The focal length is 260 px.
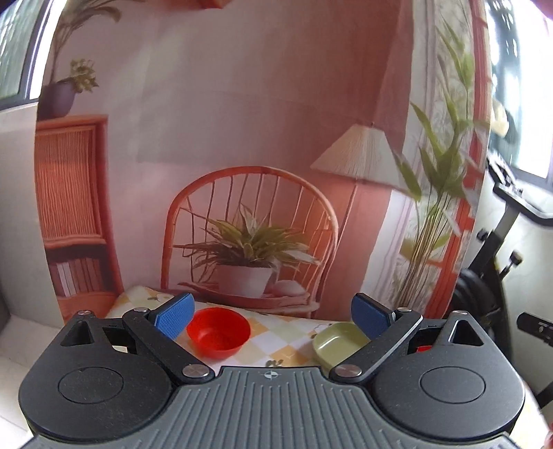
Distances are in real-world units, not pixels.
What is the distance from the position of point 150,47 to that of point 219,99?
19.0cm

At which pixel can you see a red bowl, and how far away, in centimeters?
[218, 332], 47.8 centimeters

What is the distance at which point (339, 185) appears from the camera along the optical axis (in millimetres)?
559

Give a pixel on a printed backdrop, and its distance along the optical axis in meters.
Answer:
(259, 138), 0.487 meters

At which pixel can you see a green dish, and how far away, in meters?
(337,340), 0.506 meters

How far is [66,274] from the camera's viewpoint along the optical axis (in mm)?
511

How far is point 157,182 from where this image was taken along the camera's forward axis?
1.600ft

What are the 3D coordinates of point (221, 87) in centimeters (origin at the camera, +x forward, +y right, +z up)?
(43.3, -9.5, 27.9)

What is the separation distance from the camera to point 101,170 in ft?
1.475

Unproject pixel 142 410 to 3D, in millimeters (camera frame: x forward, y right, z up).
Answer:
(42, -28, -39)

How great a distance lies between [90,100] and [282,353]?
64.0 centimetres

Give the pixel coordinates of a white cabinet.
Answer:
[17, 214]

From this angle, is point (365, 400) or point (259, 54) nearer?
point (365, 400)

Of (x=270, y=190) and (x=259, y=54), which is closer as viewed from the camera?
(x=259, y=54)

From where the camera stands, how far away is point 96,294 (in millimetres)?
573

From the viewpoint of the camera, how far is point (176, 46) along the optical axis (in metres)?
0.379

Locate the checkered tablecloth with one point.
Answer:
(273, 342)

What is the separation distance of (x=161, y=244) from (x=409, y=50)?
0.769m

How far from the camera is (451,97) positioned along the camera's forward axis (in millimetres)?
512

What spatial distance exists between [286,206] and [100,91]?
47.9 centimetres

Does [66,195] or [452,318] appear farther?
[66,195]

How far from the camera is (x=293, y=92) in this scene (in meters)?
0.460
